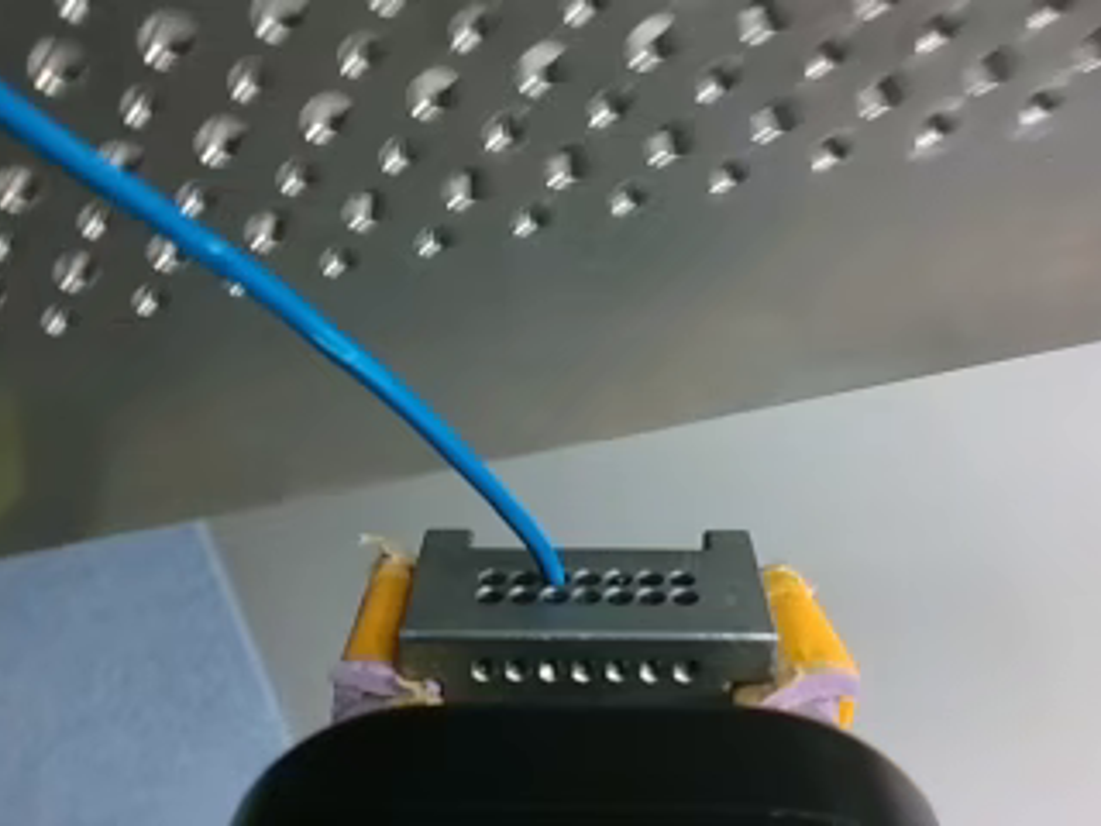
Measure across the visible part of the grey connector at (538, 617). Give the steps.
Physical span ≈ 4.0 cm
Opposite edges: (404, 617), (768, 617)
Span in pixels = 768 - 404 = 364 px
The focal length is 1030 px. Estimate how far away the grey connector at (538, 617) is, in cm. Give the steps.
Depth = focal length · physical span / span in pixels = 1030 · 4.0 / 364 = 11.3 cm
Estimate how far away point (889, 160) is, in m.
0.202
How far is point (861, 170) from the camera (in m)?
0.204
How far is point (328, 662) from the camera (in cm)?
46.8
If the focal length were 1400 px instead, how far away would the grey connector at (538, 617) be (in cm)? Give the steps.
Depth = focal length · physical span / span in pixels = 1400 · 4.0 / 364 = 15.4 cm
